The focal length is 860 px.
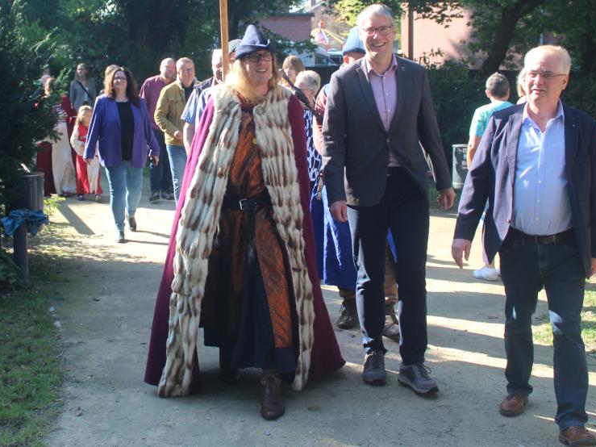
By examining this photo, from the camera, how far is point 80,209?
1145cm

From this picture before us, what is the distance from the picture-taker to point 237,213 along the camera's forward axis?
4.66 meters

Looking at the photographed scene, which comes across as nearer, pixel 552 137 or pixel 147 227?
pixel 552 137

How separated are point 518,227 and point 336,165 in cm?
108

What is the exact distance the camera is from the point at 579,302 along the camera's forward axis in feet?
13.5

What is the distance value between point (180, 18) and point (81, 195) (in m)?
8.96

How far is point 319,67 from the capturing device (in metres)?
22.4

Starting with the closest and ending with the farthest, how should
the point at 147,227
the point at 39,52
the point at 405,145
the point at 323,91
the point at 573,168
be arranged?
the point at 573,168 → the point at 405,145 → the point at 323,91 → the point at 39,52 → the point at 147,227

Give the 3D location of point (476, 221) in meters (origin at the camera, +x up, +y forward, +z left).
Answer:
(0.01, 4.41, -0.91)

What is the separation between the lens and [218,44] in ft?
69.7

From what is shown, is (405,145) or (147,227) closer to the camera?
(405,145)

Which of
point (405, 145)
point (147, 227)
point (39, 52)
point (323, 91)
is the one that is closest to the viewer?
point (405, 145)

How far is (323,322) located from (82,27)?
56.6 feet

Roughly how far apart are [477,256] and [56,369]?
14.9 ft

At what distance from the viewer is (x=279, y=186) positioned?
4.59 m

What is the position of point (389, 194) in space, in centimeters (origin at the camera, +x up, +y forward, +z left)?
(16, 476, -51)

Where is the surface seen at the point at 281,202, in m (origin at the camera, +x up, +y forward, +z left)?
(0.11, 4.59, 0.09)

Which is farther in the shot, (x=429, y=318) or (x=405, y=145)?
(x=429, y=318)

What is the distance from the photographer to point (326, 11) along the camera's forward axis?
2560cm

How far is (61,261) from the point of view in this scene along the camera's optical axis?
27.1ft

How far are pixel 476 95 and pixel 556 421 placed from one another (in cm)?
1068

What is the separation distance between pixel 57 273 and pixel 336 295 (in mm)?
2529

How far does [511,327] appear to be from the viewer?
4.40 metres
